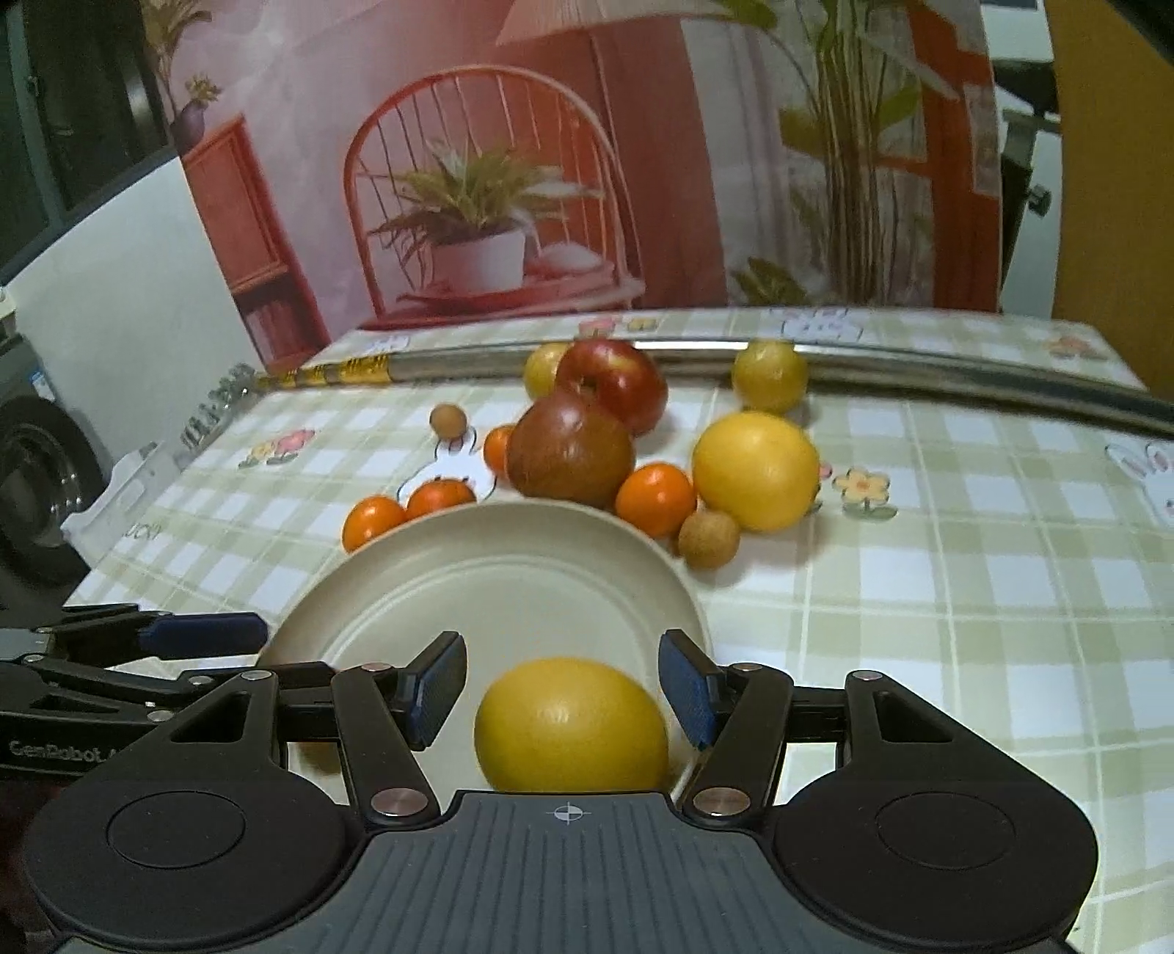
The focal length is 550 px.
Question: If someone said the yellow lemon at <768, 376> is to the right of the dark red apple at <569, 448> in this photo, would they be wrong?
Answer: no

Question: Would a robot that believes the big yellow fruit at <756, 465> is further right than the dark red apple in this view be mistaken?
Answer: no

